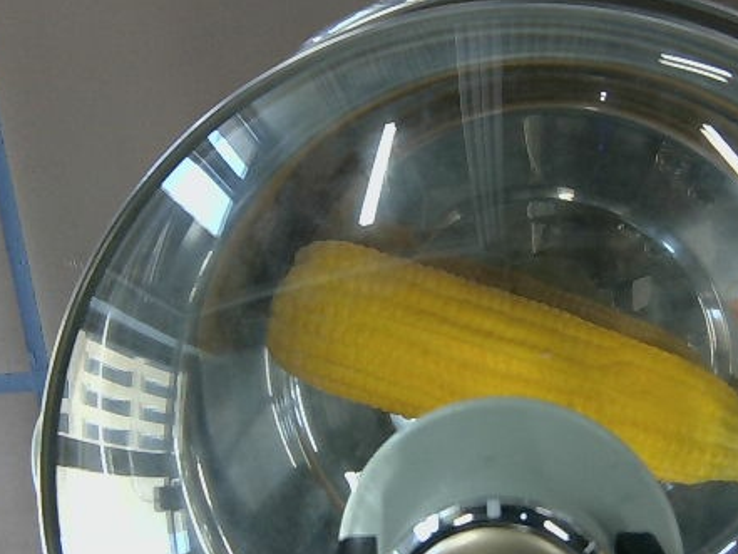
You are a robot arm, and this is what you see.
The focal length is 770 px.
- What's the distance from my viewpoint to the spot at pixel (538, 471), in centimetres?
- 15.2 cm
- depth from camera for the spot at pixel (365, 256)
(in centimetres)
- 25.2 cm
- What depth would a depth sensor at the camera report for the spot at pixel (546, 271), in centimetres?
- 26.8 cm
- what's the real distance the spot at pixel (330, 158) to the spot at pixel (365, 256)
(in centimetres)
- 3.9 cm
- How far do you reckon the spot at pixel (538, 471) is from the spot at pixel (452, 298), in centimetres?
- 9.5 cm
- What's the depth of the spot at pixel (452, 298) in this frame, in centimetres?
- 24.1 cm
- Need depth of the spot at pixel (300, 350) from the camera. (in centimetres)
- 25.1 cm
